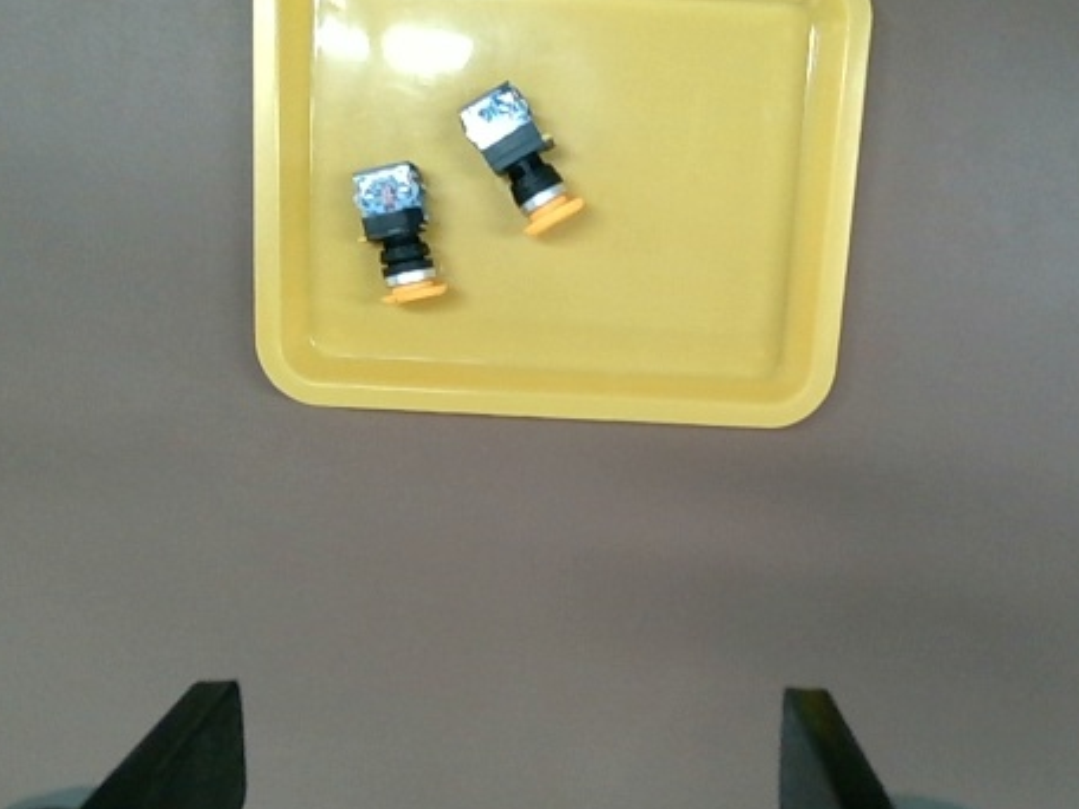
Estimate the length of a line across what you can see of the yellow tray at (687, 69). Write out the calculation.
Real span ≈ 33.4 cm
Opposite edges: (256, 157), (853, 191)
Span in the image = √((853 - 256)² + (191 - 157)²) = 598 px
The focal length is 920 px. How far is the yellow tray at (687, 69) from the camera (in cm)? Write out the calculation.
Depth = focal length × real span / span in the image = 920 × 33.4 / 598 = 51.4 cm
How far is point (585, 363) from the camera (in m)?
0.55
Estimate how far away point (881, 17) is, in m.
0.52
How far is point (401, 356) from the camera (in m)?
0.55
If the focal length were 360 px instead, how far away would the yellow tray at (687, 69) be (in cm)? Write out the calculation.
Depth = focal length × real span / span in the image = 360 × 33.4 / 598 = 20.1 cm
